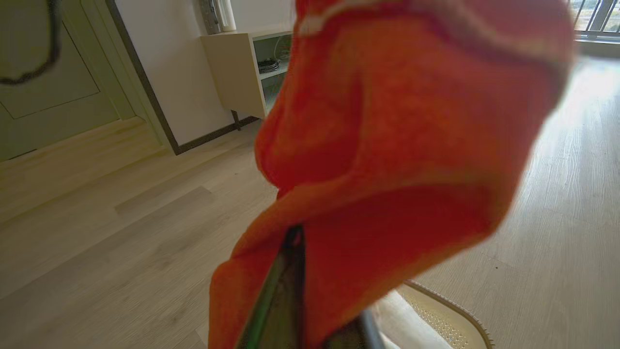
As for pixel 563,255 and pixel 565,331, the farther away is pixel 563,255.
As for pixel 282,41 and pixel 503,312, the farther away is pixel 282,41.
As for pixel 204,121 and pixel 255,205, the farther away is pixel 204,121.
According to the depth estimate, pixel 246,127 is 148.6 centimetres from the camera.
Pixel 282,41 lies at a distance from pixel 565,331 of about 158.1 centimetres.
